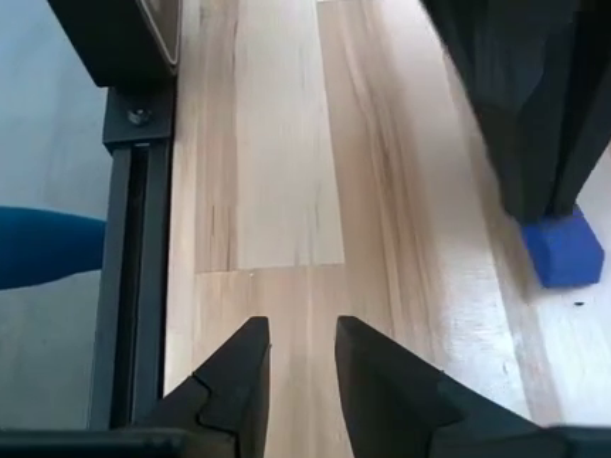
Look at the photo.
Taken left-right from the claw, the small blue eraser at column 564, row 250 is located seven centimetres to the right.
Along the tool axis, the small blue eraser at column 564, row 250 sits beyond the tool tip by two centimetres.
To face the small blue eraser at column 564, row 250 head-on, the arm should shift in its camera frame up.
